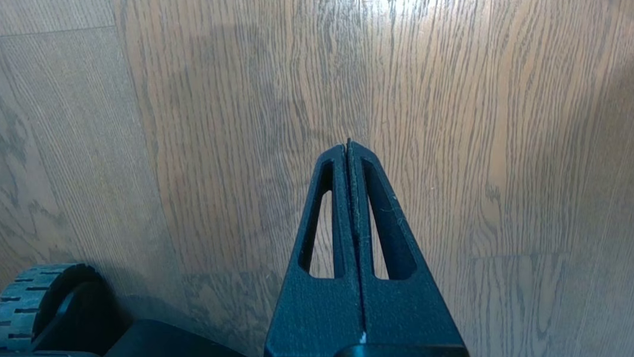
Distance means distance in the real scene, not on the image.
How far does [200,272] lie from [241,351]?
14.2cm

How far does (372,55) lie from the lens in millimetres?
393

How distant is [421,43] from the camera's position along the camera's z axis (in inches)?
15.37

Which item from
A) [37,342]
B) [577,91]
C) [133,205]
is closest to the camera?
[37,342]

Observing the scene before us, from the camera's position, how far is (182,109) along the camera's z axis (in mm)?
412

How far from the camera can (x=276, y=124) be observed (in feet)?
1.373

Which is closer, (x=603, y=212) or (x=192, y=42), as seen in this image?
(x=192, y=42)

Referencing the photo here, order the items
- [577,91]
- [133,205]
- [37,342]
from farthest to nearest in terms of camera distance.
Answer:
1. [133,205]
2. [577,91]
3. [37,342]

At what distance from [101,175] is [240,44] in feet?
0.741

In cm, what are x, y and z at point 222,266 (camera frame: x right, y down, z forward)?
(-12.3, 11.1, 48.8)

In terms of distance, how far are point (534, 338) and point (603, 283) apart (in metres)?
0.116

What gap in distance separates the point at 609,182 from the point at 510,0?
24.7cm

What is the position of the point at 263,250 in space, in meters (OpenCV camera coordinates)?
(-0.070, 0.089, 0.479)

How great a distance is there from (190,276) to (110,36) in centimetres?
29.8

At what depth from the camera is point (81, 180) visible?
0.444 meters

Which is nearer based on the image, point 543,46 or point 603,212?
point 543,46

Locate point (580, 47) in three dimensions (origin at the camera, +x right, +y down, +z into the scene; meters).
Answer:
(0.274, -0.136, 0.394)

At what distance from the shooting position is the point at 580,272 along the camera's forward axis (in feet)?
1.611

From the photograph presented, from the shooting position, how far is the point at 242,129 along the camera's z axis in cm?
42.0

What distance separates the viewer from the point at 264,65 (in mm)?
395

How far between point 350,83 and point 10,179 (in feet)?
1.361

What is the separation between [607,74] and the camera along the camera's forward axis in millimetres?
403
